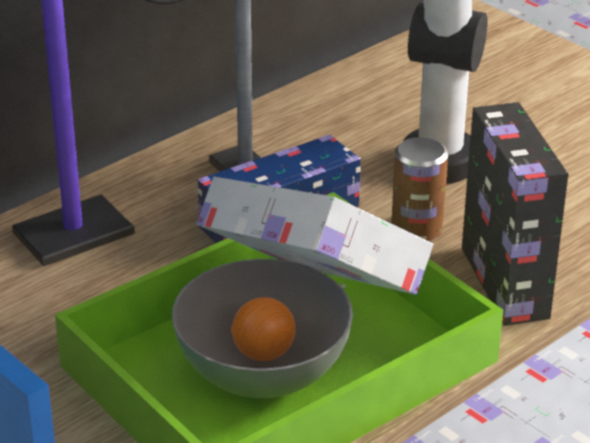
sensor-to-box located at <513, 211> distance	1.7 m.
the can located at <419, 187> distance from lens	1.9 m.
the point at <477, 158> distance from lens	1.8 m.
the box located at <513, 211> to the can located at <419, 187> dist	0.2 m.
